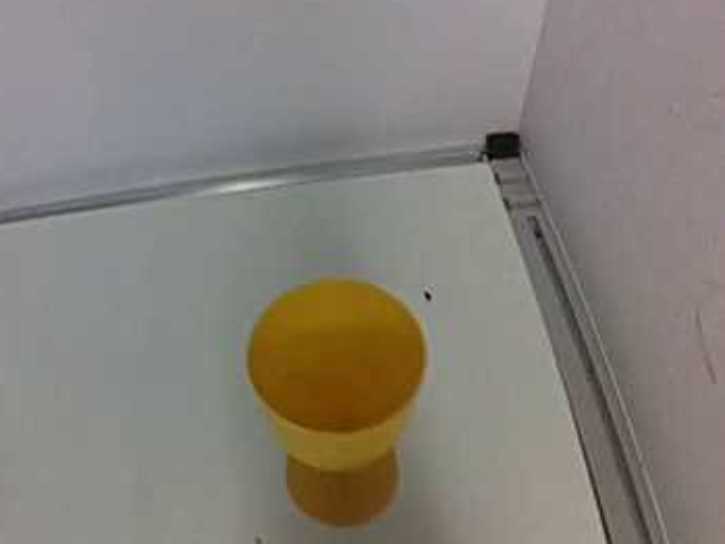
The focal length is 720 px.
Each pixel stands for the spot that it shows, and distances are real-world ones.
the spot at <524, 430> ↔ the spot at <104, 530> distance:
29.0 cm
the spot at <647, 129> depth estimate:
42.2 cm
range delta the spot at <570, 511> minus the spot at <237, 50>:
-9.7 cm
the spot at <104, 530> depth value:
42.5 cm
